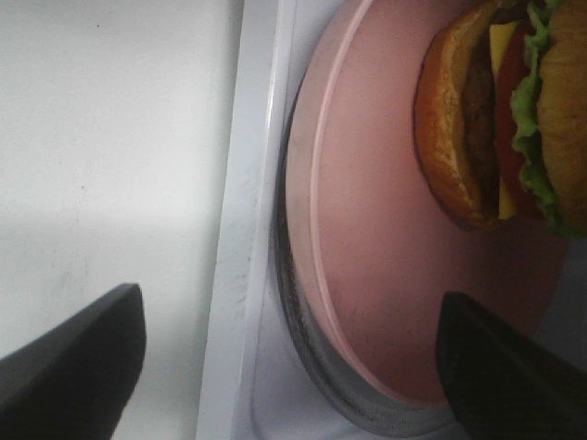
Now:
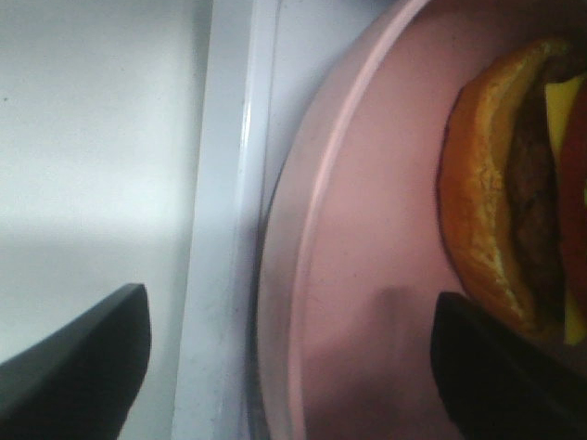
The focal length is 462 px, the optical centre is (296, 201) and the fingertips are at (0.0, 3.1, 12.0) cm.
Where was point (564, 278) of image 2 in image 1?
[498, 169]
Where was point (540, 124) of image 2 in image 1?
[487, 56]
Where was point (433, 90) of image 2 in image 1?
[415, 34]
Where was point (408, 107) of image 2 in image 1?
[394, 45]
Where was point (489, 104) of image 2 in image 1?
[452, 42]
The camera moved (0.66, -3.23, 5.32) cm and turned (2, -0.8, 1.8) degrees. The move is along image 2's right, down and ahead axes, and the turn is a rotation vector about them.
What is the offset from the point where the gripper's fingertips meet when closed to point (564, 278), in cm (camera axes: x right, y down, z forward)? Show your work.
Same point in image 1: (498, 169)
Lens distortion: small
Without the rotation = (498, 169) rotated by (-2, 0.8, -1.8) degrees = (504, 179)
Parallax in y = 179 − 278 = -99 px
Pixels from centre = 179 − 201 = -22 px
Depth = (focal length × move down − pixels from centre × move ahead) / parallax = (462 × (-3.23) − (-22) × 5.32) / (-99) = (-1492.26 − (-117.04)) / (-99) = -1375.22 / (-99) = 13.9 cm
Right of the camera = (x − centre x) × depth / focal length = (564 − 296) × 13.9 / 462 = 8.1 cm
Down from the camera = (y − centre y) × depth / focal length = (278 − 201) × 13.9 / 462 = 2.3 cm
Offset = (right, down, depth) − fingertips = (8.1, 2.3, 13.9) − (0.0, 3.1, 12.0) = (8.1, -0.8, 1.9) cm
Between the fingers? no
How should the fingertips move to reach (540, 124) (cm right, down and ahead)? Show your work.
Same point in image 1: (487, 56)
Lens distortion: small
Without the rotation = (487, 56) rotated by (-2, 0.8, -1.8) degrees = (488, 67)
Parallax in y = 67 − 124 = -57 px
Pixels from centre = 67 − 201 = -134 px
Depth = (focal length × move down − pixels from centre × move ahead) / parallax = (462 × (-3.23) − (-134) × 5.32) / (-57) = (-1492.26 − (-712.88)) / (-57) = -779.38 / (-57) = 13.7 cm
Right of the camera = (x − centre x) × depth / focal length = (540 − 296) × 13.7 / 462 = 7.2 cm
Down from the camera = (y − centre y) × depth / focal length = (124 − 201) × 13.7 / 462 = -2.3 cm
Offset = (right, down, depth) − fingertips = (7.2, -2.3, 13.7) − (0.0, 3.1, 12.0) = (7.2, -5.4, 1.7) cm
Between the fingers? no
